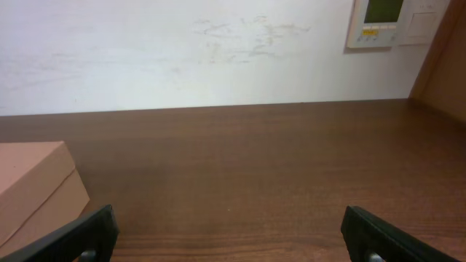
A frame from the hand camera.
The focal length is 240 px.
Q1. Estimate the straight-line distance from the gripper tips to the tan cardboard box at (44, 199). Give it in mm. A rough figure will do. Tell me briefly.
A1. approx 261mm

